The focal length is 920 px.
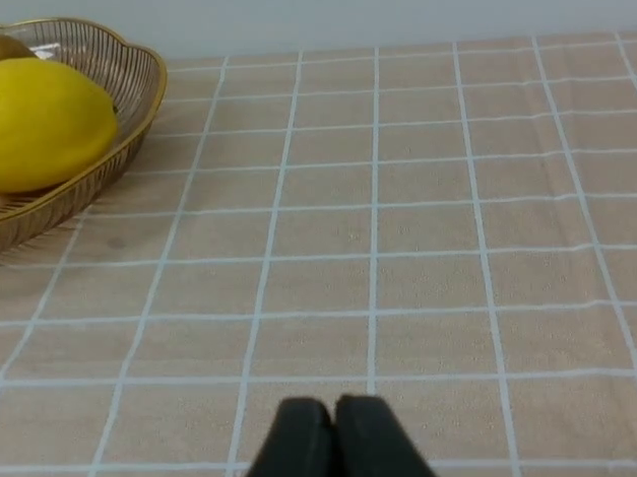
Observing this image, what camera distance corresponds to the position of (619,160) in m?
0.456

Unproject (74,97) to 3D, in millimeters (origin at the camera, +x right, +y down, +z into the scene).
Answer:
(-120, -69, 450)

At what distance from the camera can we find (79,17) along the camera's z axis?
1.966 ft

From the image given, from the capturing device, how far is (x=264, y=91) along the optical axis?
1.791ft

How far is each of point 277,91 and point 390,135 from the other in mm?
87

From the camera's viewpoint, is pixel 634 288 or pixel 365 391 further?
pixel 634 288

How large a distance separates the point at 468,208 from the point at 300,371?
13.0 cm

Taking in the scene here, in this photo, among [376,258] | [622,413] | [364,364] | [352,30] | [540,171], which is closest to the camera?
[622,413]

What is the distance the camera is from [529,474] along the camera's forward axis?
0.303m

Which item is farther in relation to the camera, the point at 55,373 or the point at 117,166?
the point at 117,166

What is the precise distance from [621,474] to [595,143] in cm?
21.6

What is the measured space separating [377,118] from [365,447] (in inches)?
16.63

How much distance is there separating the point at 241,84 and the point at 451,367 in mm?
272

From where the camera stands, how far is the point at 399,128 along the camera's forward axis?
0.500 meters

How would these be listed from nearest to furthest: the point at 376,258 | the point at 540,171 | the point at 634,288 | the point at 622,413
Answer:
the point at 622,413, the point at 634,288, the point at 376,258, the point at 540,171

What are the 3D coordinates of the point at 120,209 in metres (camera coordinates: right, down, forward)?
(-0.098, -0.014, 0.452)

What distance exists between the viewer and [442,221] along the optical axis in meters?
0.424

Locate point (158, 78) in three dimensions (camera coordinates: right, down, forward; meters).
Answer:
(-0.083, -0.083, 0.477)

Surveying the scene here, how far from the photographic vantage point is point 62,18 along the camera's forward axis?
54.9 cm

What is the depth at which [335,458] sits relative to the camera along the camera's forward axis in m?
0.098

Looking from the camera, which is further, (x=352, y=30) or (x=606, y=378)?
(x=352, y=30)

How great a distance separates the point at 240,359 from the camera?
0.357 metres

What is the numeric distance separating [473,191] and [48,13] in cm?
32.0
